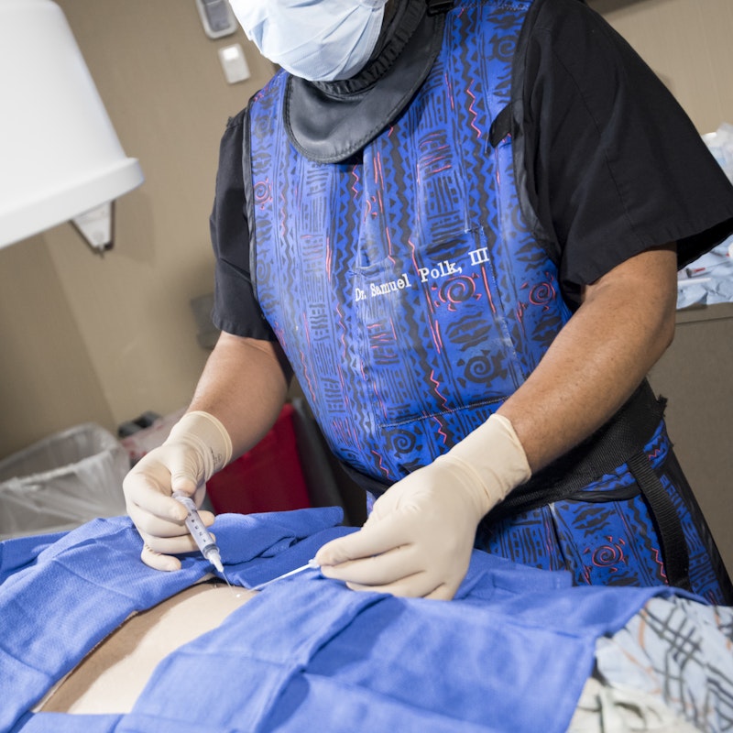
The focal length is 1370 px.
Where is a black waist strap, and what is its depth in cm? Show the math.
Position in the image: (592, 468)
Opposite edges: (344, 468), (661, 482)
Size in pixels = sqrt((661 - 344)^2 + (482 - 468)^2) = 317 px
Real size ≈ 33.2 cm
Distance from the camera = focal length * real size / size in pixels = 1370 * 33.2 / 317 = 143.5 cm
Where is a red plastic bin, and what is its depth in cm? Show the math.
Position in the image: (263, 475)
Opposite edges: (217, 513), (296, 443)
Size in pixels = sqrt((296 - 217)^2 + (513 - 443)^2) = 106 px
Real size ≈ 20.8 cm
Distance from the camera = focal length * real size / size in pixels = 1370 * 20.8 / 106 = 268.8 cm
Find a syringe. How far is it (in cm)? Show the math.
Position in the image: (200, 532)
Opposite edges: (178, 491), (227, 582)
Size in pixels = sqrt((227 - 178)^2 + (582 - 491)^2) = 103 px
Real size ≈ 10.4 cm
Distance from the camera = focal length * real size / size in pixels = 1370 * 10.4 / 103 = 138.3 cm
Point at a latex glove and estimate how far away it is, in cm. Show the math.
Position in the image: (431, 519)
Opposite edges: (352, 587), (519, 441)
Size in pixels = sqrt((519 - 352)^2 + (587 - 441)^2) = 222 px
Real size ≈ 20.6 cm
Distance from the camera = focal length * real size / size in pixels = 1370 * 20.6 / 222 = 127.1 cm
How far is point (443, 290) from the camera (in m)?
1.415
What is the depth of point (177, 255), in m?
2.898
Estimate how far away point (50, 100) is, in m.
1.157
